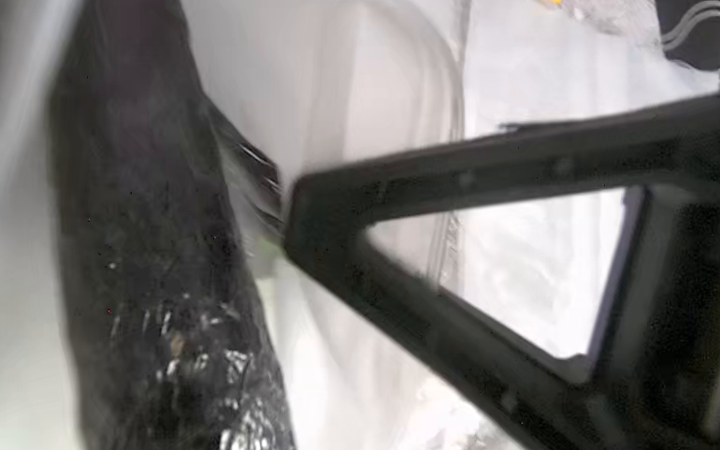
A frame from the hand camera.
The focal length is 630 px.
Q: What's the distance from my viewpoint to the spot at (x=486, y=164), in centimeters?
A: 10.5 centimeters
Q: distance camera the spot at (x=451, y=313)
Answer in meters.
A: 0.120 meters
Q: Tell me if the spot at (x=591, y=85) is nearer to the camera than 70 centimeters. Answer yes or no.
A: Yes
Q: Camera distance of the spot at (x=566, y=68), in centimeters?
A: 46.2 centimeters
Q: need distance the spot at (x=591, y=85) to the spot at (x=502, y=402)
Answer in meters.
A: 0.413 meters
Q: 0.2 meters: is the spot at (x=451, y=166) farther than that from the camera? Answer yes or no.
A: No
